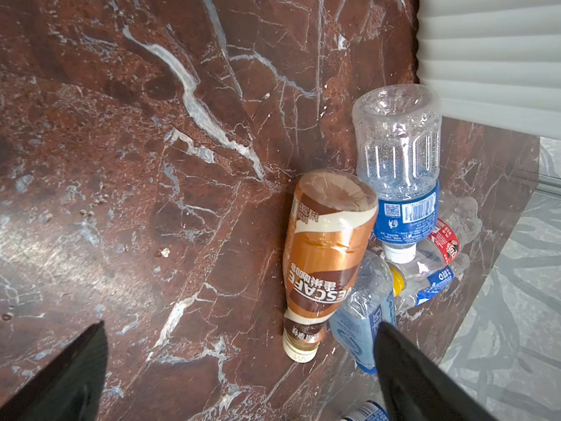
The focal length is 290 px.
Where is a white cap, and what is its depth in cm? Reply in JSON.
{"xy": [298, 355], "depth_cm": 26.4}
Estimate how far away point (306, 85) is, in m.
0.220
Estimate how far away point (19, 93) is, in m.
0.130
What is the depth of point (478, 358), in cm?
66.9
